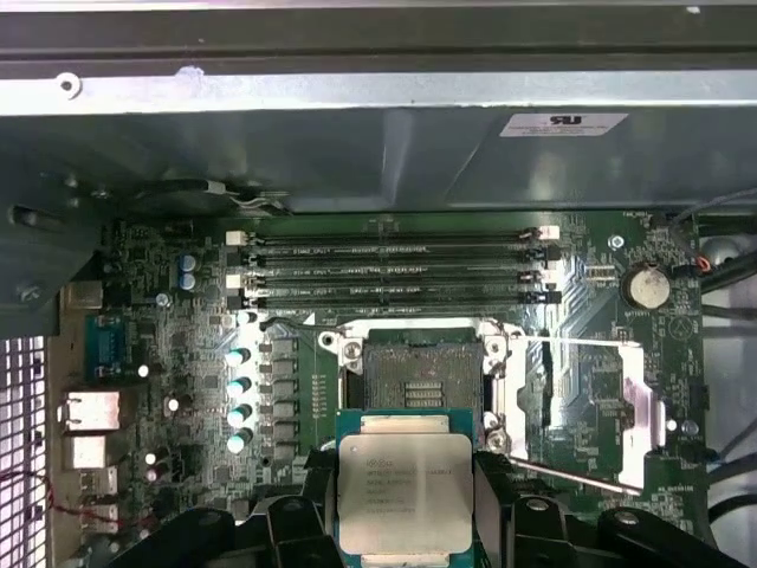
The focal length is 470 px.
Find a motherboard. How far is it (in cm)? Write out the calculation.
Position in the image: (240, 330)
Edges: (86, 374), (701, 373)
Apparent size = √((701 - 86)² + (374 - 373)²) = 615 px
Real size ≈ 30.6 cm
Depth = focal length · real size / apparent size = 470 · 30.6 / 615 = 23.4 cm
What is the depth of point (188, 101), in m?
0.087
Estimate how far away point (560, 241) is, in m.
0.237
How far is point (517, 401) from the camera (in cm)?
23.5
